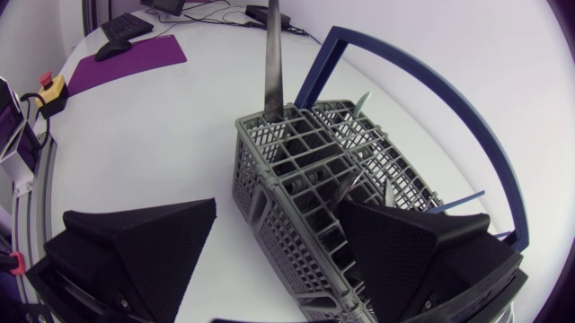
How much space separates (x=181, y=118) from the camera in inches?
12.23

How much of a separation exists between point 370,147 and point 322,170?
2.62 inches

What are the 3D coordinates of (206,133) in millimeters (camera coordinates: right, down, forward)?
(-114, -28, 304)

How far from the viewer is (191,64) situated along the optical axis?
1.427ft

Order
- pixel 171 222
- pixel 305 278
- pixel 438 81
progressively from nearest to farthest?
1. pixel 171 222
2. pixel 438 81
3. pixel 305 278

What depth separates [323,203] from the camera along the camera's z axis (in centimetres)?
13.1

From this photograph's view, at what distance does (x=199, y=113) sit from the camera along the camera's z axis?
330mm

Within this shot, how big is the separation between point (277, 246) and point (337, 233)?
0.070m

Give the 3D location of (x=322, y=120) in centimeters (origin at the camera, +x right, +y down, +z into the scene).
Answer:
(4.0, -2.9, 18.9)

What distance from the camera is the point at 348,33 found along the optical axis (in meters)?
0.122

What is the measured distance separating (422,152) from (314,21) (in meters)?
0.693

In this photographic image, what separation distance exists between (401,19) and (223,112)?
0.616 metres

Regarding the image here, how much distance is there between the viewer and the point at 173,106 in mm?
326

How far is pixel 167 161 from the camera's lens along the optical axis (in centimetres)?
25.4

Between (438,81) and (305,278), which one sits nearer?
(438,81)

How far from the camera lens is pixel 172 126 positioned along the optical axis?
0.975 feet

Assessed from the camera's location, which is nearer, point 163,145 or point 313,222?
point 313,222
